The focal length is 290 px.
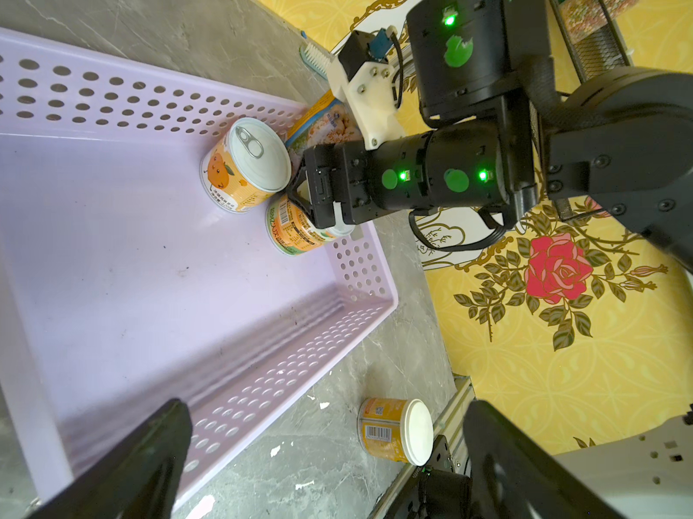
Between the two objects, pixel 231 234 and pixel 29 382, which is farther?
pixel 231 234

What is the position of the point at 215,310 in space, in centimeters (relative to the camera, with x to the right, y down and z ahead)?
(-12.8, 4.6, 27.2)

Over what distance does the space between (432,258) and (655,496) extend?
0.53 meters

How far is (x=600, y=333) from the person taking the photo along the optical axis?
0.58 m

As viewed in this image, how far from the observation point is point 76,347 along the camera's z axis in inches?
7.37

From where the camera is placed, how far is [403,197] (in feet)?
0.79

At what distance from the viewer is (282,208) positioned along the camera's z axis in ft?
1.08

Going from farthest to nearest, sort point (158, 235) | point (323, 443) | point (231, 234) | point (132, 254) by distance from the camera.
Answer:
point (323, 443)
point (231, 234)
point (158, 235)
point (132, 254)

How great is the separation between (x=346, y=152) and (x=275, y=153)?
0.10 meters

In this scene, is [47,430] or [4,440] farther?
[4,440]

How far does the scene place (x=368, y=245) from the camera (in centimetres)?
38.4

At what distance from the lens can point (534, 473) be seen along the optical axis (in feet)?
0.23

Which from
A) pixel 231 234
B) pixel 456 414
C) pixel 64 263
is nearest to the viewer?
pixel 64 263

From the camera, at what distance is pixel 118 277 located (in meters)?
0.21

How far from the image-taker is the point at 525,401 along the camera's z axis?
660 mm

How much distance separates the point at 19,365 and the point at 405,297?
533mm

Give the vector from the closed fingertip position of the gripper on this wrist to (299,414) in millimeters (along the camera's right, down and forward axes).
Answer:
(-46, 112, 226)

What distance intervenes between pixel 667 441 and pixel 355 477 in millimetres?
295

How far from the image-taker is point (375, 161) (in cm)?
25.4

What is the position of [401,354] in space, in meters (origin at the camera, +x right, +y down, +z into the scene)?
(0.093, 0.154, 0.519)

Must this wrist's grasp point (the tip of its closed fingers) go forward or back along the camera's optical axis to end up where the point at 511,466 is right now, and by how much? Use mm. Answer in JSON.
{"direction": "back", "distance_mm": 18}

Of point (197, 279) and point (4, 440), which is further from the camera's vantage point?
point (197, 279)

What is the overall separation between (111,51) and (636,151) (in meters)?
0.40

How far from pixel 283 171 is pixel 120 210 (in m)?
0.15

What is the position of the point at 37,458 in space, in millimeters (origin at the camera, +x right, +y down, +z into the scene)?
(-134, 81, 116)

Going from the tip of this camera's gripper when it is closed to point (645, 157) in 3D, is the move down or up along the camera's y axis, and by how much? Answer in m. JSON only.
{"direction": "up", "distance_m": 0.092}

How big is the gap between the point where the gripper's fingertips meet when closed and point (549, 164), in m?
0.17
